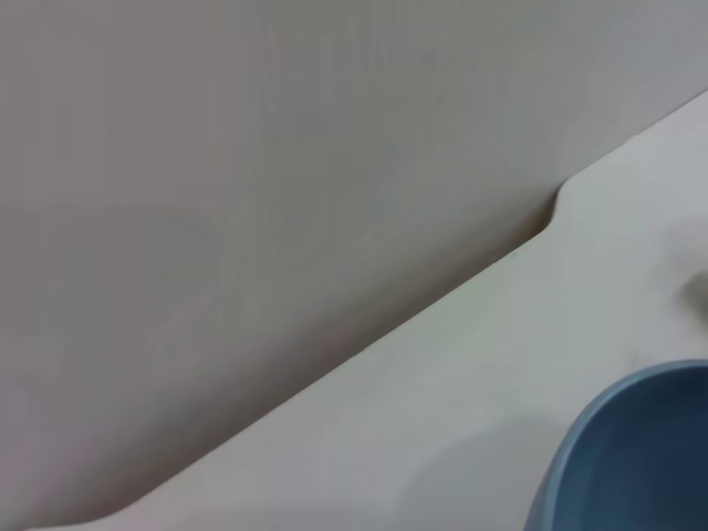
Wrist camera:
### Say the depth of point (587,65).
approximately 40.6 centimetres

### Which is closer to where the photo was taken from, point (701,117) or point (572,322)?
point (572,322)

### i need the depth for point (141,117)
approximately 23.3 centimetres

